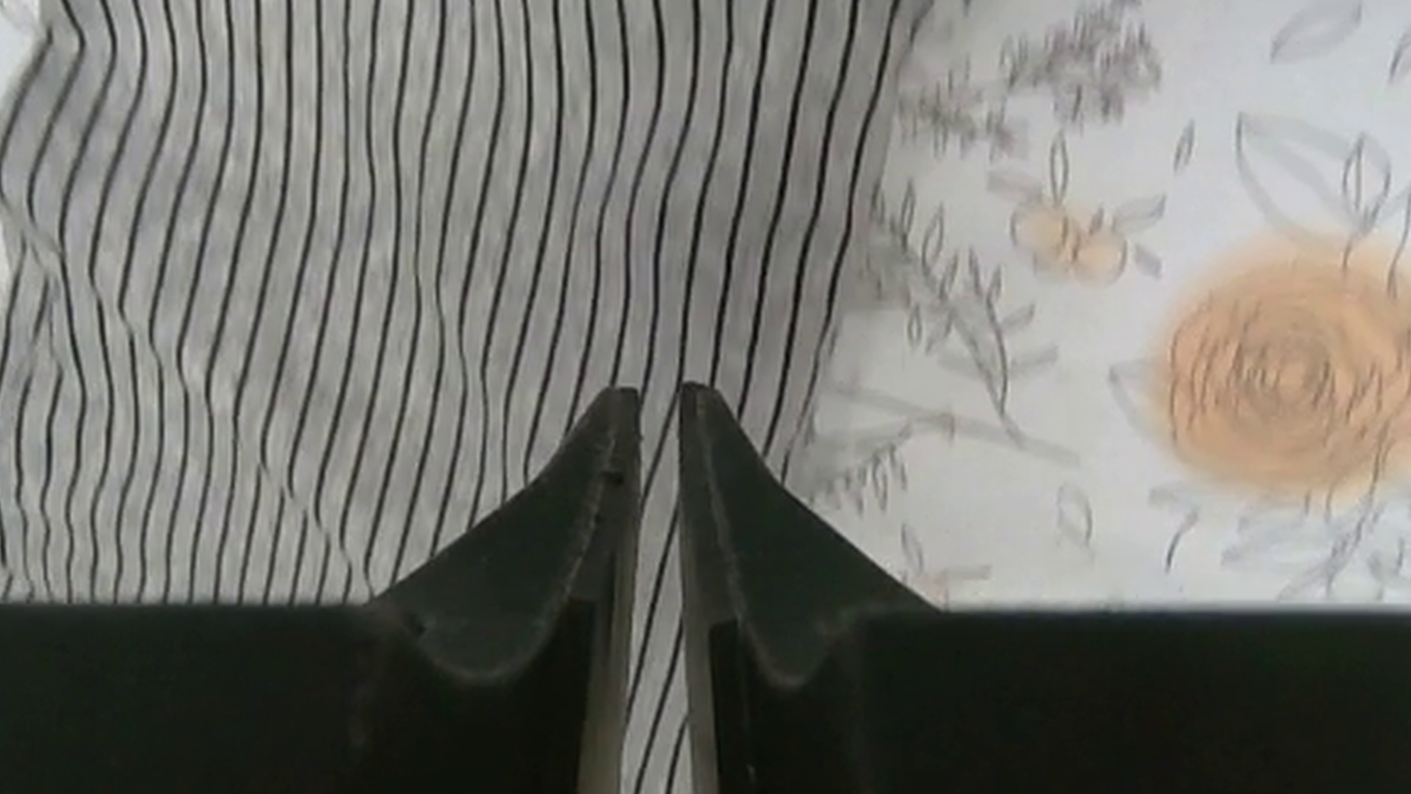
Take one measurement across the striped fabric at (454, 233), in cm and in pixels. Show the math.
Real size ≈ 16.8 cm
Edges: (17, 94), (817, 349)
Size in pixels = √((817 − 17)² + (349 − 94)²) = 840 px
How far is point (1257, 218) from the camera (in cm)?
18.0
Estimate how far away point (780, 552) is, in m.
0.09
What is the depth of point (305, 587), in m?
0.25
